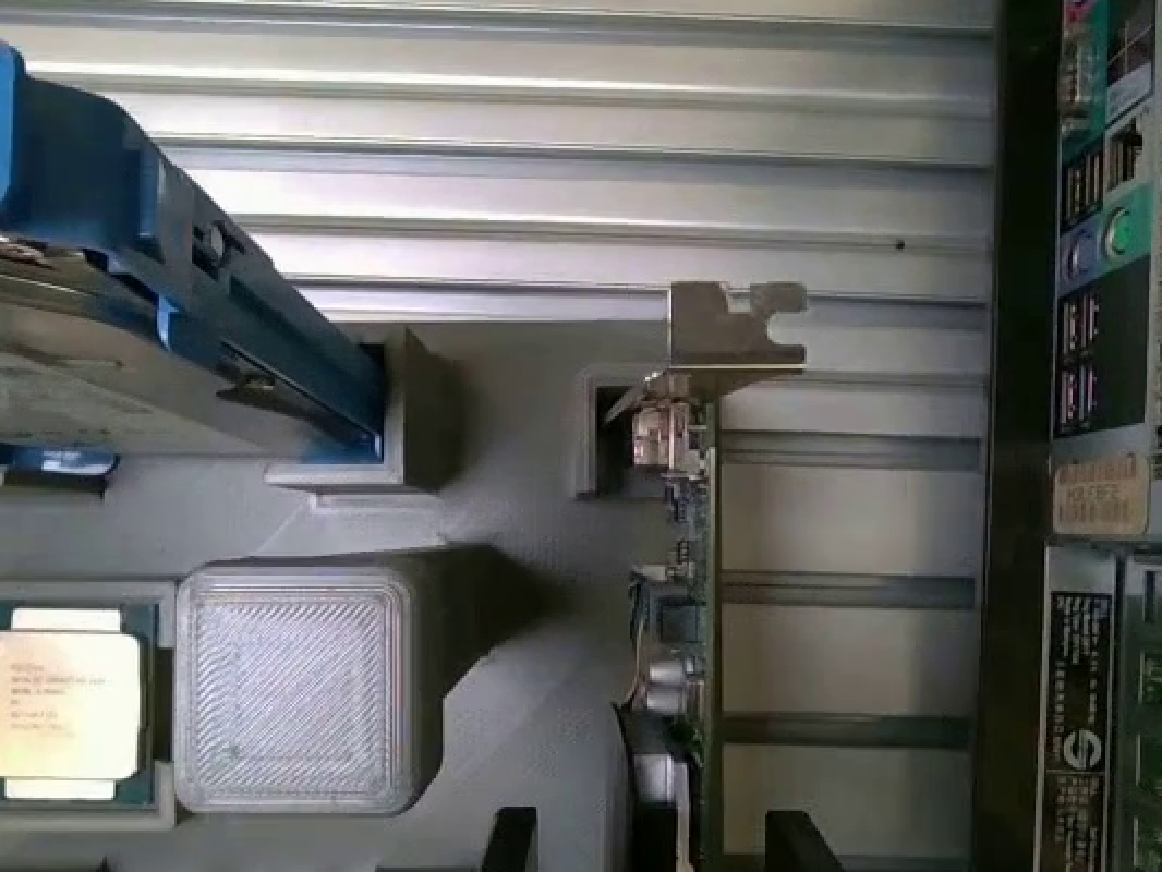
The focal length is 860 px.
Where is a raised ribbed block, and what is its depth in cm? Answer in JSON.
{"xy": [297, 687], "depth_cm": 9.5}
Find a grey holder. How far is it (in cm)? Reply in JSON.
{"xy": [519, 533], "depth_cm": 23.7}
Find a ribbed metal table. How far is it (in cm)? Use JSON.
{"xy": [552, 173], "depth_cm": 24.7}
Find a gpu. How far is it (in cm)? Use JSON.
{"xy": [681, 631], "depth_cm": 16.6}
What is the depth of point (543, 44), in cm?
24.8
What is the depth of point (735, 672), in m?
0.243
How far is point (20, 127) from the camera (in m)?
0.077
